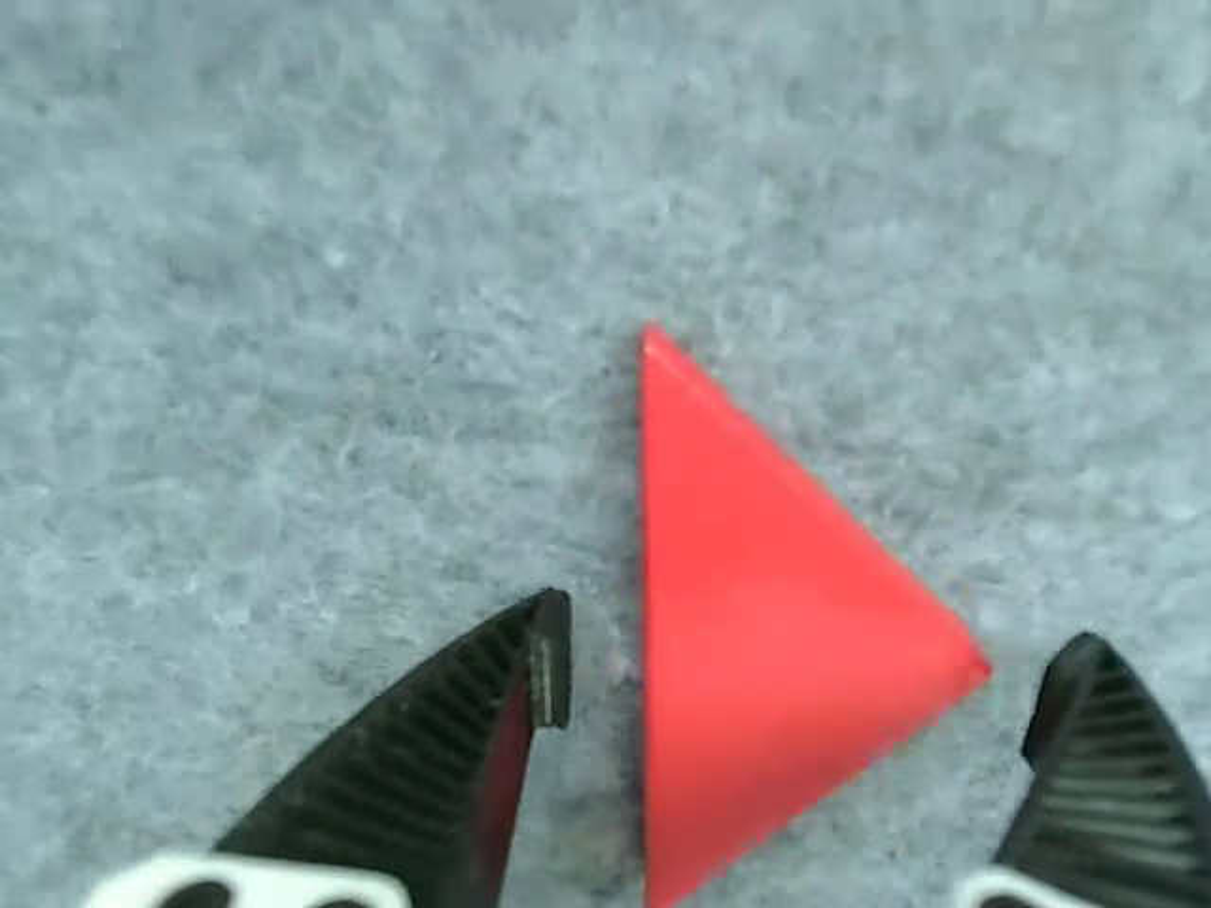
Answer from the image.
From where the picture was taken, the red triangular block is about 0.110 m away.
